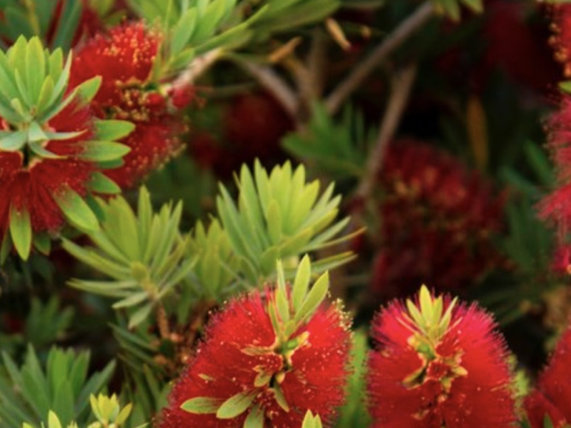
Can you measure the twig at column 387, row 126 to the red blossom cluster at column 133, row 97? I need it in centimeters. 32.3 cm
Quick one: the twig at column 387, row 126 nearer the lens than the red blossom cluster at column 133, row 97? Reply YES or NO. NO
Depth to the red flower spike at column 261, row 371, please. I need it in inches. 28.1 in
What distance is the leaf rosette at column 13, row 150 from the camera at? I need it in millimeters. 737 mm
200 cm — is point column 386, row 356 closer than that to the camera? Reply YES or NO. YES
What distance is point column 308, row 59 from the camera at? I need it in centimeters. 109.5 cm
